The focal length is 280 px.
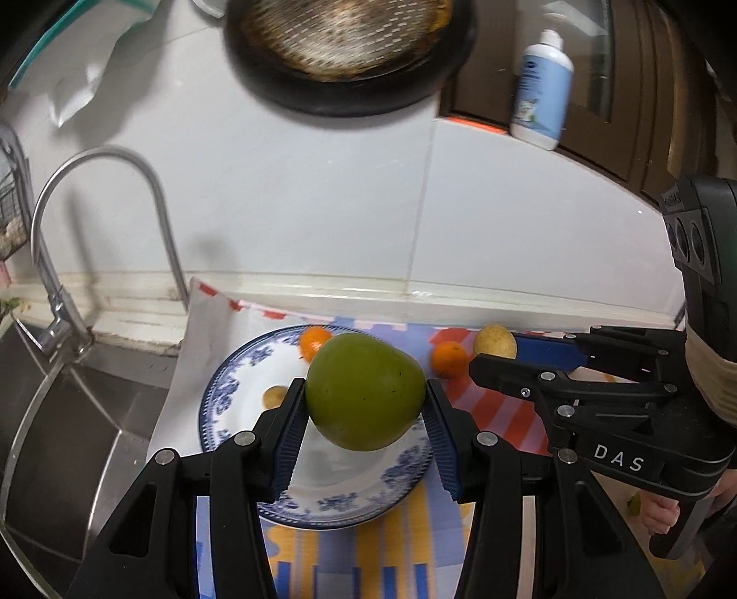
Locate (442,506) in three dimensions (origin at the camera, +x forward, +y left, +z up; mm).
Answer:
(186, -64, -158)

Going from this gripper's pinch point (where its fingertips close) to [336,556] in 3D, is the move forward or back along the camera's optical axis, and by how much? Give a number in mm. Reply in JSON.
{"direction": "forward", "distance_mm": 18}

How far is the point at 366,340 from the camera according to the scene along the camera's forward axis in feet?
0.344

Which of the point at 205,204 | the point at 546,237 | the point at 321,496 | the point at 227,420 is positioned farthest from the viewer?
the point at 546,237

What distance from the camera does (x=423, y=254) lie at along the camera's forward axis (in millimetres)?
309

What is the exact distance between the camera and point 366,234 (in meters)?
0.294

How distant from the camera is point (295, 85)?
0.172 meters

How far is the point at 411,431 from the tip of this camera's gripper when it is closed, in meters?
0.133

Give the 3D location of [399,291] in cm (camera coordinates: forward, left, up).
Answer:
(33.8, -4.1, 2.6)

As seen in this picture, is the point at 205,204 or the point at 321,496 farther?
the point at 205,204

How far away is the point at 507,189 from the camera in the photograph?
255 millimetres

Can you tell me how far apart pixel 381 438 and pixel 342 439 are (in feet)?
0.046

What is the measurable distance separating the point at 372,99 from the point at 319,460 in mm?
307

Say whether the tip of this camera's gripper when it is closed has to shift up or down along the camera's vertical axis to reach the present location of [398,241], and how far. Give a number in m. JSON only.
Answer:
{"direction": "up", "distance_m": 0.113}

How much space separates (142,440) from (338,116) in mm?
384

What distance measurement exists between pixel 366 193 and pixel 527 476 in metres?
0.267

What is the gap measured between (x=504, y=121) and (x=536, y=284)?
8.58 inches

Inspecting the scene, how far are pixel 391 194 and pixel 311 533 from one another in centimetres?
31.0

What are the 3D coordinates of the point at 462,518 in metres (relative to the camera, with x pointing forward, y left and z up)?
(0.175, -0.080, -0.166)

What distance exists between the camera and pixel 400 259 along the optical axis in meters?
0.313

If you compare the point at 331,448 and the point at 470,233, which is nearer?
the point at 331,448

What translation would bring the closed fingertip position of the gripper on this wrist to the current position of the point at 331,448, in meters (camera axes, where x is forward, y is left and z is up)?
(0.093, 0.028, -0.081)

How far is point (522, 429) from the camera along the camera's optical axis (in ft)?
0.803

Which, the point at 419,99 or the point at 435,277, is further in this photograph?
the point at 435,277

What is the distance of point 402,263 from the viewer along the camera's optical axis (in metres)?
0.317

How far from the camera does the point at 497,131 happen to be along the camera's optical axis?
9.12 inches

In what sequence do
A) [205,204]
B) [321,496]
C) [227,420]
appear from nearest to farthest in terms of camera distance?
[321,496] < [227,420] < [205,204]
